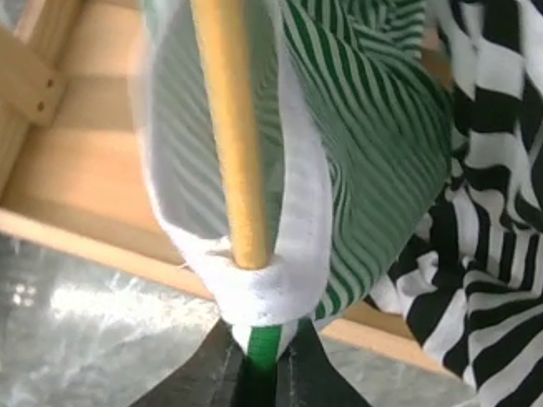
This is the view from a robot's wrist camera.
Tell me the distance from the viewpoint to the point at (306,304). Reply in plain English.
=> The camera is 11.9 cm from the point at (306,304).
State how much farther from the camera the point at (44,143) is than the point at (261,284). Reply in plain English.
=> Just about 45.9 cm.
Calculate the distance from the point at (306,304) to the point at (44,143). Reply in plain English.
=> My estimate is 50.0 cm.
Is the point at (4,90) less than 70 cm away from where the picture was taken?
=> Yes
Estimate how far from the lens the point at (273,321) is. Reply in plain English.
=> About 11.4 cm from the camera.
